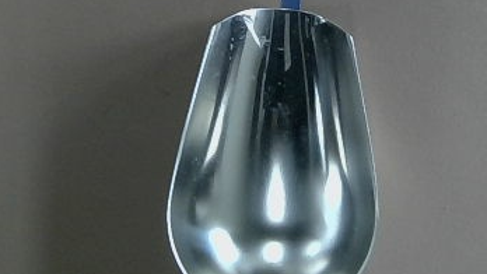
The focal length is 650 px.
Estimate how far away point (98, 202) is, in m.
0.346
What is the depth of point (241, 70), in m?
0.321
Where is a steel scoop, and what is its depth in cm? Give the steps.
Position in the image: (274, 171)
Edges: (168, 202), (375, 202)
Size in pixels = 375 - 168 = 207 px
Actual size ~ 10.1 cm
Distance = focal length * actual size / size in pixels = 650 * 10.1 / 207 = 31.7 cm
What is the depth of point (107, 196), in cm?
34.6
